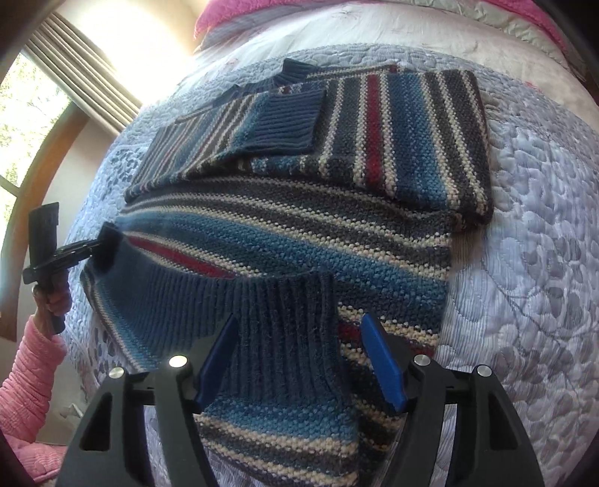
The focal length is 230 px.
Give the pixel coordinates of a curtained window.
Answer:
(37, 93)

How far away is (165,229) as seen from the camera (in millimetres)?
231

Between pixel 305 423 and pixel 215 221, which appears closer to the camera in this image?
pixel 305 423

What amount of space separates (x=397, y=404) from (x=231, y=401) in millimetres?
104

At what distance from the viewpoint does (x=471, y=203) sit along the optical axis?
0.117 metres

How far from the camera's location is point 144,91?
91.7cm

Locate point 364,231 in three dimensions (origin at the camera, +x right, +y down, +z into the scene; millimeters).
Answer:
(44, -15, 149)

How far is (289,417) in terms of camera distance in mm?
103

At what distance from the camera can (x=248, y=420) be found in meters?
0.108

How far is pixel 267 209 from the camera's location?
185mm

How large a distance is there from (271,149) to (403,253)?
5.78 inches

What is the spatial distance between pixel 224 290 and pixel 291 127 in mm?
165

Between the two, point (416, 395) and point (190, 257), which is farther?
point (190, 257)

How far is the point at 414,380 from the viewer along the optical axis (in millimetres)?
65

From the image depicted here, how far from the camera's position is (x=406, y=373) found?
0.068m

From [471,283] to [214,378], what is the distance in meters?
0.153

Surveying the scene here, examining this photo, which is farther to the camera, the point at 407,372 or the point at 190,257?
the point at 190,257

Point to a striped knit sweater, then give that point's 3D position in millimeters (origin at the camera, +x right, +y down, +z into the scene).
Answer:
(299, 232), at (0, -16, 167)

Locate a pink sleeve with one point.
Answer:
(26, 374)

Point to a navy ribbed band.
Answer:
(187,299)

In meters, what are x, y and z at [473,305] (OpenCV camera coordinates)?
(0.110, 0.032, 0.112)
